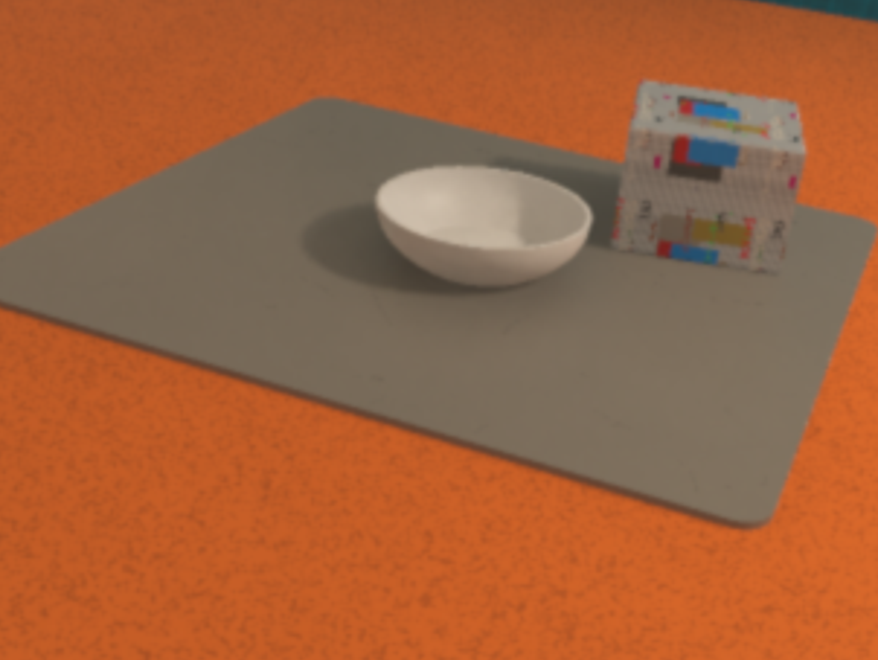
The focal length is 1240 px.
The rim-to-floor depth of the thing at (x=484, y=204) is 2.0 cm.
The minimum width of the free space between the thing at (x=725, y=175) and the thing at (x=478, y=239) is 1.6 cm.
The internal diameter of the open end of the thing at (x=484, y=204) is 7.8 cm.
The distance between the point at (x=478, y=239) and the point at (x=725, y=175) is 10.0 cm.
